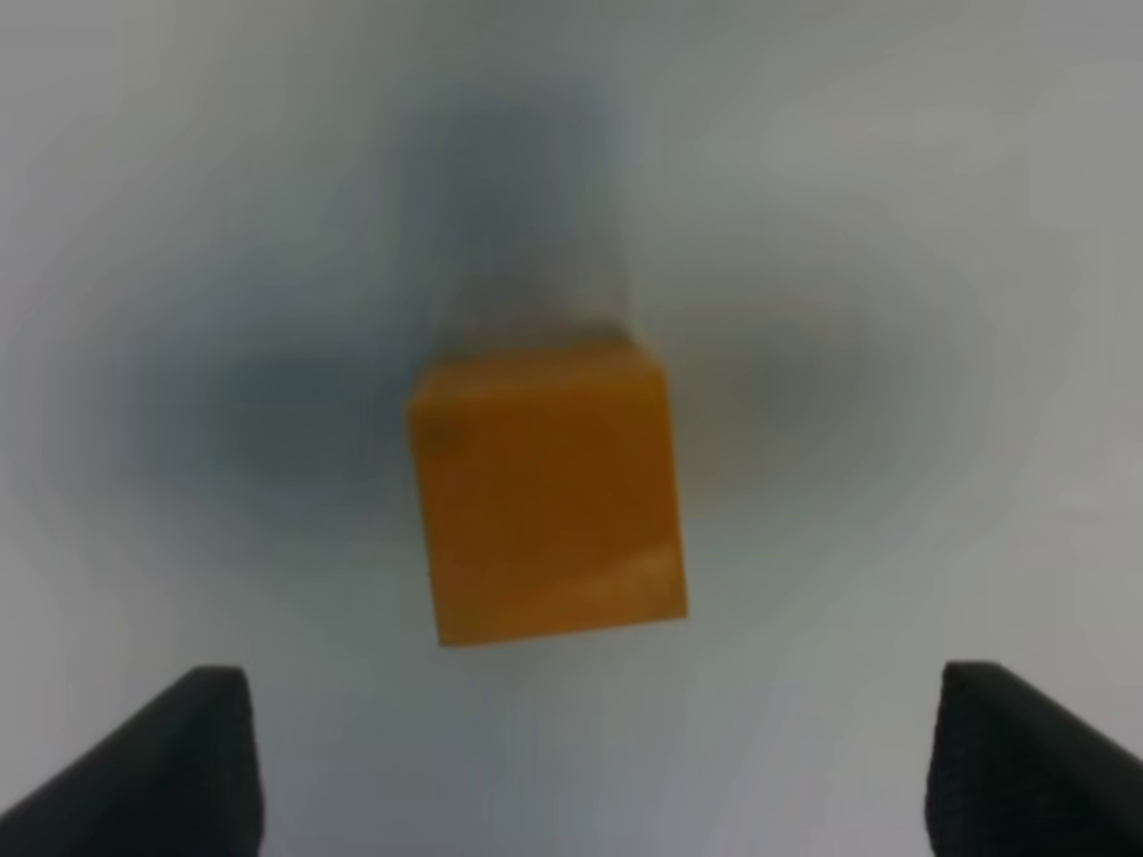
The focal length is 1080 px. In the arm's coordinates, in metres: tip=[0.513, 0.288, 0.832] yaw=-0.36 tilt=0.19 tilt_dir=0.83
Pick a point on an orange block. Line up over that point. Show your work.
Orange block: at (542, 447)
Spot straight below the gripper: (582, 566)
Offset right in the image ≈ -0.006 m
Offset up in the image ≈ 0.019 m
Image right, in the arm's axes = (cos(yaw), sin(yaw)) = (cos(-0.36), sin(-0.36)) = (0.936, -0.352)
Image up, in the arm's axes = (-sin(yaw), cos(yaw)) = (0.352, 0.936)
Move = offset right · image right + offset up · image up = -0.006 · (0.936, -0.352) + 0.019 · (0.352, 0.936) = (0.001, 0.020) m
Goal = tip + move = (0.513, 0.288) + (0.001, 0.020) = (0.514, 0.308) m
Distance to move = √(0.001² + 0.020²) = 0.02002 m
Lined up before the move (within 0.02 m)? 0.02002 ≥ 0.02, so no
